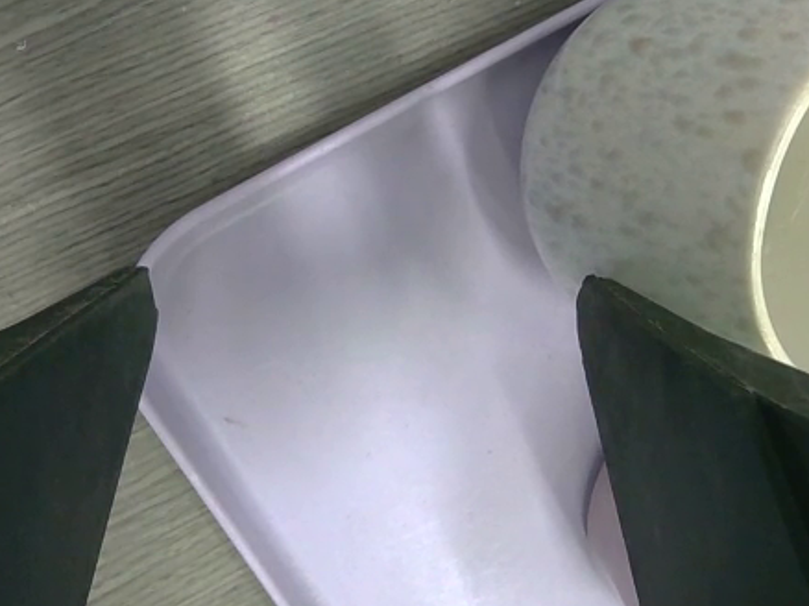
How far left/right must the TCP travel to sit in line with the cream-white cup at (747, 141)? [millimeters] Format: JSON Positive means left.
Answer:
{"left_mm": -62}
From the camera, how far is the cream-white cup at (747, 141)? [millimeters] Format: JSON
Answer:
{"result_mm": 116}
